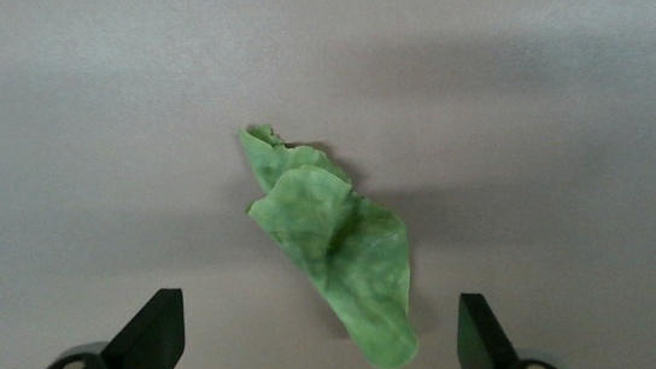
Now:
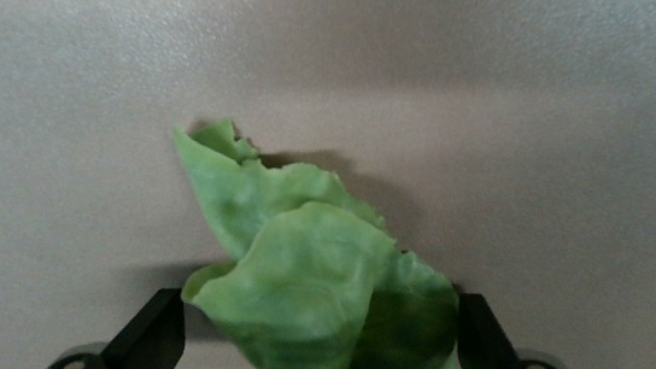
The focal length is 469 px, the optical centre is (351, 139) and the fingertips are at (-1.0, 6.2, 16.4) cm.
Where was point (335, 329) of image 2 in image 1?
[317, 226]
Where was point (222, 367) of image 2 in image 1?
[260, 264]
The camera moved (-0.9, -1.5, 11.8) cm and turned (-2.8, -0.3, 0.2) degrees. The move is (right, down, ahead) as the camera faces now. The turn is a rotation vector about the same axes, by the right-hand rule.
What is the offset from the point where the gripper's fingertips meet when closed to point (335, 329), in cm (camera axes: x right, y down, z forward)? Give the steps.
Match in image 1: (317, 226)
Lens distortion: small
Without the rotation = (317, 226) rotated by (2.8, 0.3, -0.2) degrees = (320, 203)
Disparity in y = 203 − 329 = -126 px
Pixels from centre = 203 − 139 = 64 px
Depth = (focal length × move down − pixels from centre × move ahead) / disparity = (469 × (-1.5) − 64 × 11.8) / (-126) = (-703.5 − 755.2) / (-126) = -1458.7 / (-126) = 11.6 cm
Right of the camera = (x − centre x) × depth / focal length = (335 − 351) × 11.6 / 469 = -0.4 cm
Down from the camera = (y − centre y) × depth / focal length = (329 − 139) × 11.6 / 469 = 4.7 cm
Offset = (right, down, depth) − fingertips = (-0.4, 4.7, 11.6) − (-1.0, 6.2, 16.4) = (0.6, -1.5, -4.8) cm
Is that point where the fingertips would close? no
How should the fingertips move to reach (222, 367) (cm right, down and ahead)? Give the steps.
Match in image 1: (260, 264)
Lens distortion: small
Without the rotation = (260, 264) rotated by (2.8, 0.3, -0.2) degrees = (264, 240)
Disparity in y = 240 − 367 = -127 px
Pixels from centre = 240 − 139 = 101 px
Depth = (focal length × move down − pixels from centre × move ahead) / disparity = (469 × (-1.5) − 101 × 11.8) / (-127) = (-703.5 − 1191.8) / (-127) = -1895.3 / (-127) = 14.9 cm
Right of the camera = (x − centre x) × depth / focal length = (222 − 351) × 14.9 / 469 = -4.1 cm
Down from the camera = (y − centre y) × depth / focal length = (367 − 139) × 14.9 / 469 = 7.2 cm
Offset = (right, down, depth) − fingertips = (-4.1, 7.2, 14.9) − (-1.0, 6.2, 16.4) = (-3.1, 1.0, -1.5) cm
Is that point where the fingertips would close? maybe
